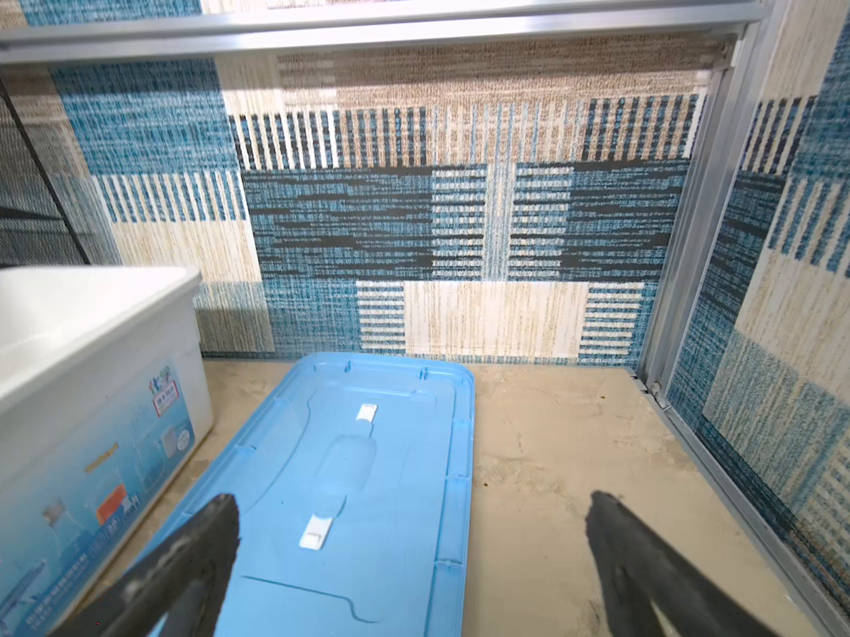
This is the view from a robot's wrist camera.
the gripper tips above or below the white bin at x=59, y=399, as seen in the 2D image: Below.
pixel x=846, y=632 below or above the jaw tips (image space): Below.
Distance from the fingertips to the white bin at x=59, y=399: 26 centimetres.
